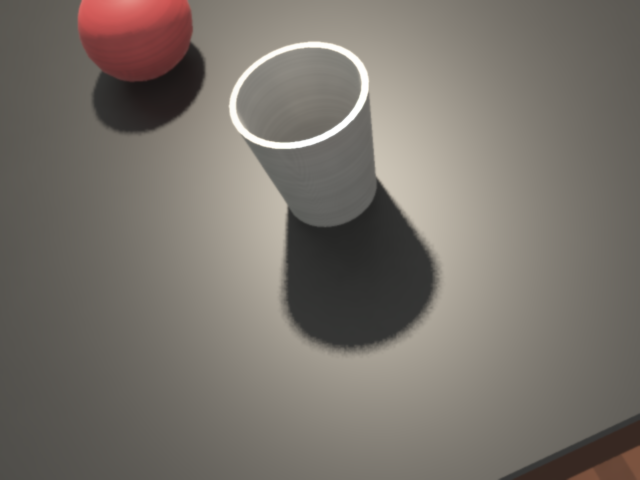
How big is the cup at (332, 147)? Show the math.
Real size ~ 9.7 cm
Edges: (271, 53), (369, 203)
Size in the image = sqrt((369 - 271)**2 + (203 - 53)**2) = 179 px
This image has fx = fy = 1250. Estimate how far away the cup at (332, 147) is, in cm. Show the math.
Distance from the camera = focal length * real size / size in the image = 1250 * 9.7 / 179 = 67.7 cm
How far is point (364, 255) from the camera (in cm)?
66.5
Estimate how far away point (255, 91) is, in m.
0.66
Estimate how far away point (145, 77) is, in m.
0.76
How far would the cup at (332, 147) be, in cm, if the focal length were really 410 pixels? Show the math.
Distance from the camera = focal length * real size / size in the image = 410 * 9.7 / 179 = 22.2 cm
